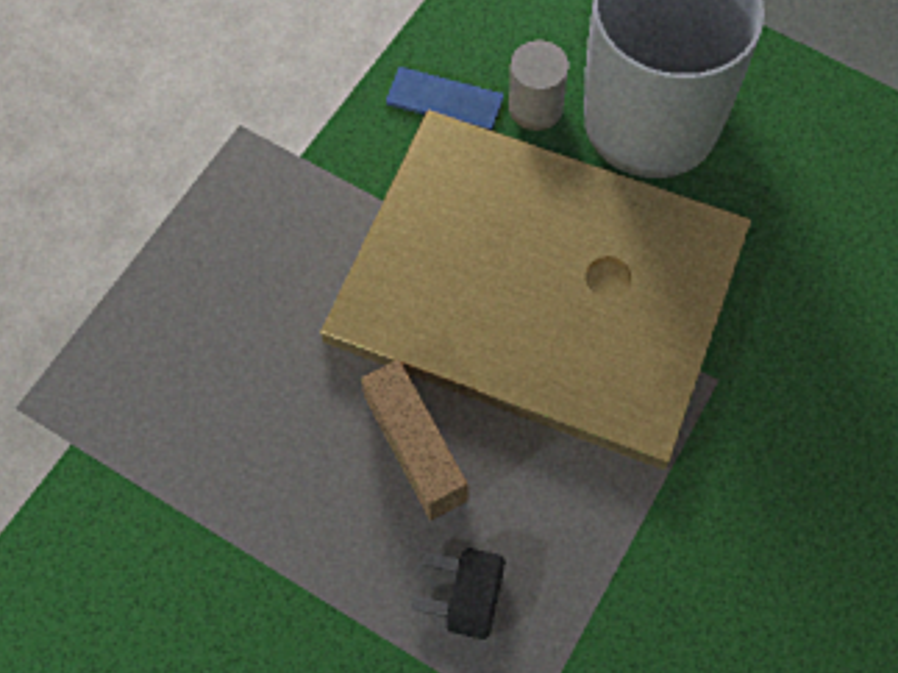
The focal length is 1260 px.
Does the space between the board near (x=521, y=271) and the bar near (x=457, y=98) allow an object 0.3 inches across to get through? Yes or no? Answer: No
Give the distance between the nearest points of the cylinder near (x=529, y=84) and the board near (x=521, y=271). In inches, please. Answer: Approximately 0.7 inches
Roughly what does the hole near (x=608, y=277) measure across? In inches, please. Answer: Approximately 1.0 inches
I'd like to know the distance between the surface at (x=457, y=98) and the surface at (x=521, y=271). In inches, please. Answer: Approximately 4.9 inches
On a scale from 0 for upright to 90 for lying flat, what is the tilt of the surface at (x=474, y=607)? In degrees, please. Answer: Approximately 87 degrees
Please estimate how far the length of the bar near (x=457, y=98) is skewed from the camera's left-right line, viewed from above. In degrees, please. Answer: Approximately 18 degrees
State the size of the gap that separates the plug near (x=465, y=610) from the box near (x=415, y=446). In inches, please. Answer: Approximately 0.7 inches
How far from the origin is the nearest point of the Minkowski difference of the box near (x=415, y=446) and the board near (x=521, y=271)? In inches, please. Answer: Approximately 0.2 inches
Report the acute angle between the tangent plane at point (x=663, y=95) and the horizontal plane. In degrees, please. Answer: Approximately 89 degrees
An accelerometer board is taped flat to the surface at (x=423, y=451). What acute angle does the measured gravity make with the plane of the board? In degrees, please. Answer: Approximately 89 degrees
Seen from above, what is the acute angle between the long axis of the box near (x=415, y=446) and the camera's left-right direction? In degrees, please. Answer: Approximately 62 degrees
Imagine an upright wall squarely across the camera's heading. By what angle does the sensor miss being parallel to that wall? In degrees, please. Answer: Approximately 68 degrees
